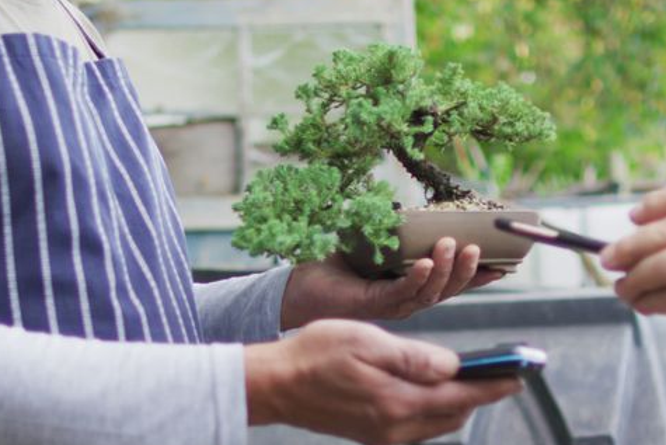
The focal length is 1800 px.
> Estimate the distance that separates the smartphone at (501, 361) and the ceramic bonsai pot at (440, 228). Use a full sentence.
Taking depth into account, the smartphone at (501, 361) and the ceramic bonsai pot at (440, 228) are 0.21m apart.
